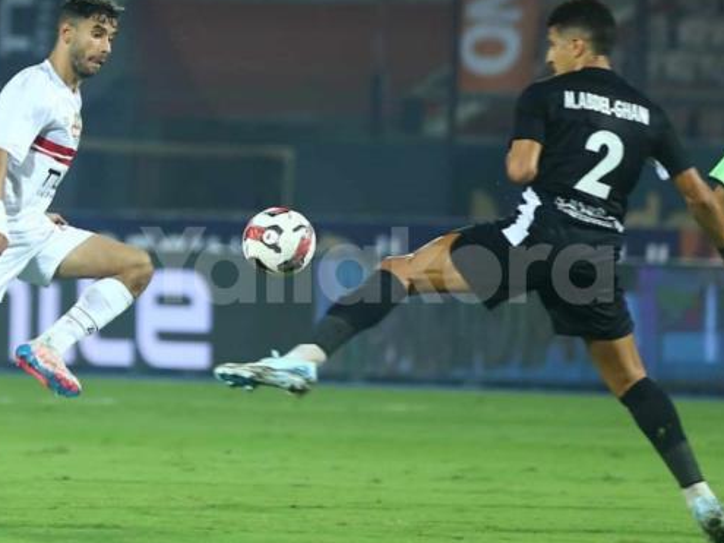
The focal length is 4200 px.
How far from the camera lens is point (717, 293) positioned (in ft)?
115

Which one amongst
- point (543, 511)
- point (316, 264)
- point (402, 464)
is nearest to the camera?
point (543, 511)

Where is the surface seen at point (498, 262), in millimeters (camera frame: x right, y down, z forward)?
(523, -34, 16139)

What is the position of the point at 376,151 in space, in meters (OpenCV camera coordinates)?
(0.17, -1.39, 48.59)

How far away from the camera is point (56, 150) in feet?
61.4

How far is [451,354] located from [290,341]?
4.61 ft

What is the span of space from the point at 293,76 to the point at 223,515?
3318 cm

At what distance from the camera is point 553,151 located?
53.9ft

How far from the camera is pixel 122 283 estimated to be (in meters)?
19.1

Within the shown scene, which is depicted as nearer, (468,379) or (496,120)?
(468,379)

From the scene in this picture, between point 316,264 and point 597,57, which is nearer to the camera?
point 597,57

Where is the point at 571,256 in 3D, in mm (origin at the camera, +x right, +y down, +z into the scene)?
(813, -57, 16325)

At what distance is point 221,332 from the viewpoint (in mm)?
36755

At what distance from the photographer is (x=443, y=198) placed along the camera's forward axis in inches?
1871

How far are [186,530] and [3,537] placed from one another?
3.08 ft

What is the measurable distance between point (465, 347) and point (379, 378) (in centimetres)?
94

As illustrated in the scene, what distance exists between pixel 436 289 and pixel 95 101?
34829mm

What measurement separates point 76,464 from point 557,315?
23.7 ft

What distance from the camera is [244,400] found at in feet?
112

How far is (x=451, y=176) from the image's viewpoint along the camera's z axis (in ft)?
157

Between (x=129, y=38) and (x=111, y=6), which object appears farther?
(x=129, y=38)

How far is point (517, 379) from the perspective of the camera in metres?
36.3

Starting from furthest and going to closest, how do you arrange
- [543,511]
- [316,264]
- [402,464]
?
[316,264] → [402,464] → [543,511]
